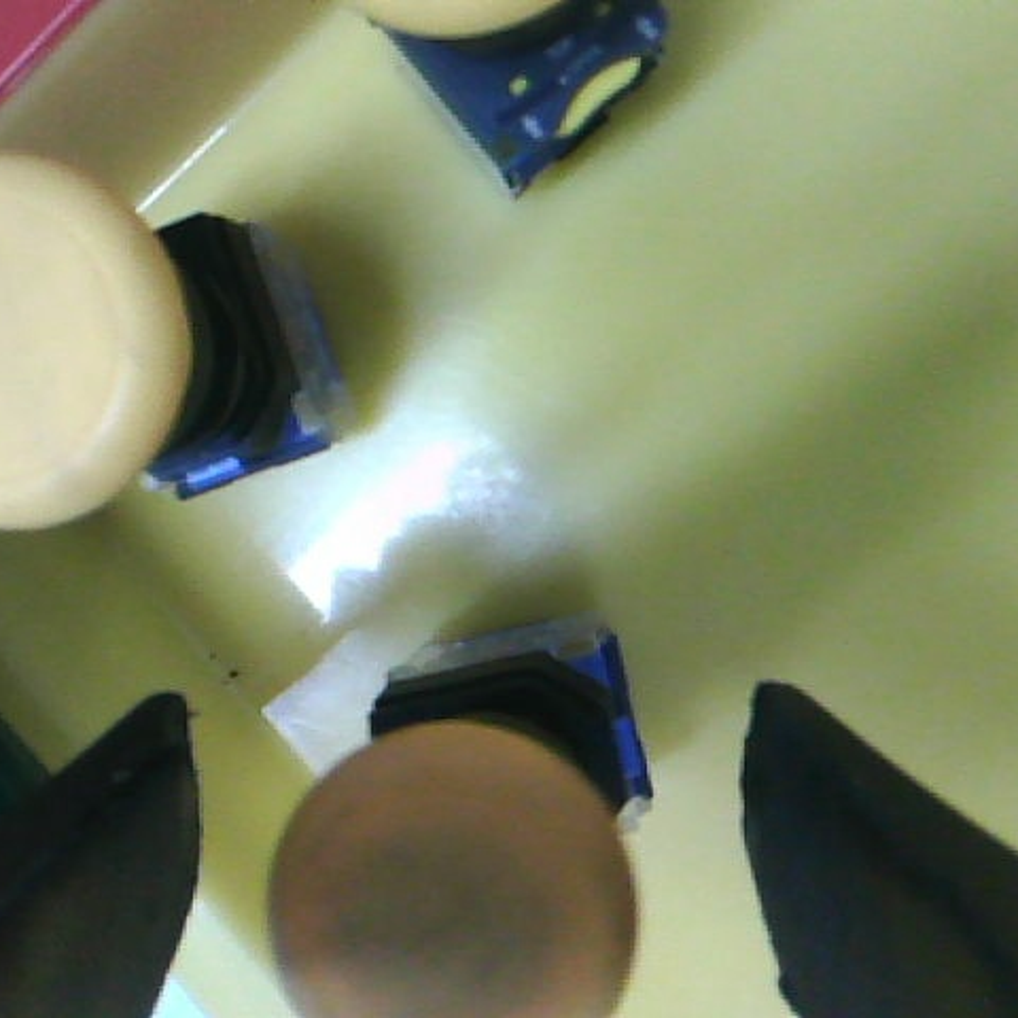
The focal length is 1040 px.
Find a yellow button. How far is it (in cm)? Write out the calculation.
Position in the image: (11, 344)
Endpoints: (9, 155), (9, 527)
Apparent size = 527 - 155 = 372 px
Real size ≈ 3.9 cm
Distance from the camera = focal length * real size / apparent size = 1040 * 3.9 / 372 = 10.9 cm
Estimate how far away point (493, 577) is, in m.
0.180
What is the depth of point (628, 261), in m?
0.174
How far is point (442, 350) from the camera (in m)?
0.179
